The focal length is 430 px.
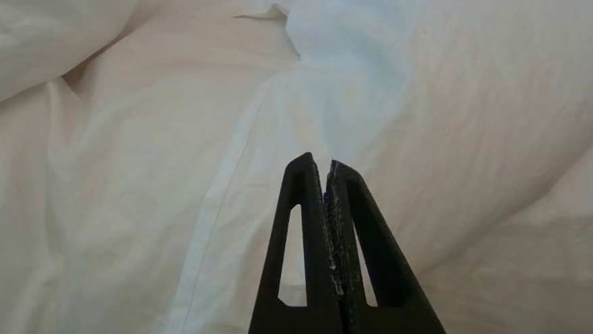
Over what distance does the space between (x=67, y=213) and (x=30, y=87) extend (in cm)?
11.5

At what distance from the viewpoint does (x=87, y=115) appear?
0.33 m

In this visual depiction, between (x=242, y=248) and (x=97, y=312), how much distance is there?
0.12 metres

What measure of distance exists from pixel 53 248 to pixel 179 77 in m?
0.16

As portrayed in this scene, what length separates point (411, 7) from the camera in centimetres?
34.3

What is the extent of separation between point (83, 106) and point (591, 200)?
40.7 centimetres

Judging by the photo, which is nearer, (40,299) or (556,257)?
(40,299)

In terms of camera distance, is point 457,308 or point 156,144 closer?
point 156,144

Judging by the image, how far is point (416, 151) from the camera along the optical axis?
28.4 centimetres

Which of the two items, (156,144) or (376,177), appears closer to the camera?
(376,177)

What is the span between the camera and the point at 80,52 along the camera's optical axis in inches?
14.18

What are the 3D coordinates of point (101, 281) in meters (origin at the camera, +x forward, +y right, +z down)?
(0.293, -0.133, 0.079)

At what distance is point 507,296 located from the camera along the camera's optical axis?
0.38 metres

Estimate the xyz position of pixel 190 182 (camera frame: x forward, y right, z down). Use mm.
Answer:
(298, -73, 11)

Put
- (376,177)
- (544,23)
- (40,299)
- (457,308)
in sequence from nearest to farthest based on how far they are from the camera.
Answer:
(376,177) → (40,299) → (544,23) → (457,308)

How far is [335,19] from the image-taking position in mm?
388

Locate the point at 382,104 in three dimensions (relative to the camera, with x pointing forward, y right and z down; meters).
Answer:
(0.295, 0.058, -0.041)

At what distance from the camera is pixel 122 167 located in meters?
0.31

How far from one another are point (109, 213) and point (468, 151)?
246 millimetres

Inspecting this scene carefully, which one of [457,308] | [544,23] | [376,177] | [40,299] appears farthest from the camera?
[457,308]

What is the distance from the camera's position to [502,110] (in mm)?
301

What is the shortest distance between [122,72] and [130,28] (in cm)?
9.2

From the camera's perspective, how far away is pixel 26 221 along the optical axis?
302 millimetres
